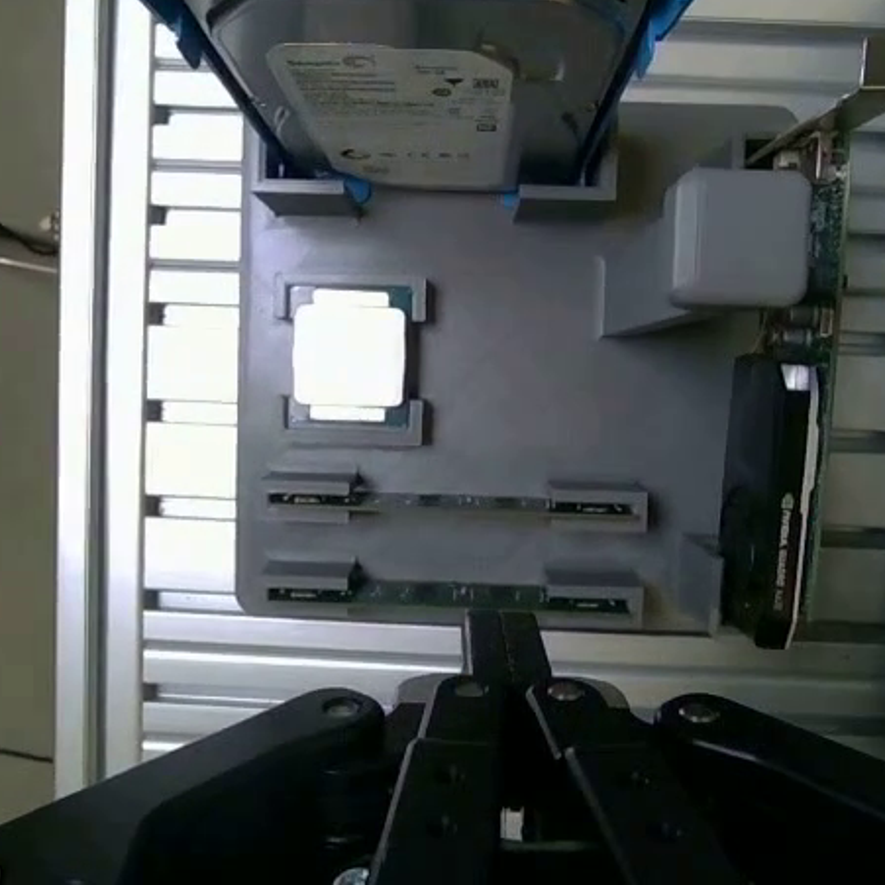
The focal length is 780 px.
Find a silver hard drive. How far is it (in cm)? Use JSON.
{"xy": [405, 91], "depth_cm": 20.5}
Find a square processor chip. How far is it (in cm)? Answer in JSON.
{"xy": [350, 356], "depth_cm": 29.3}
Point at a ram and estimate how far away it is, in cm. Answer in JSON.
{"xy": [450, 587], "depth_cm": 30.7}
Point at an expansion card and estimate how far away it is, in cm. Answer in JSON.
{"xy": [780, 513], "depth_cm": 23.4}
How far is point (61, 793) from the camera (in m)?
0.329
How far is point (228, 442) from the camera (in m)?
0.318
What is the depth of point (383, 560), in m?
0.312
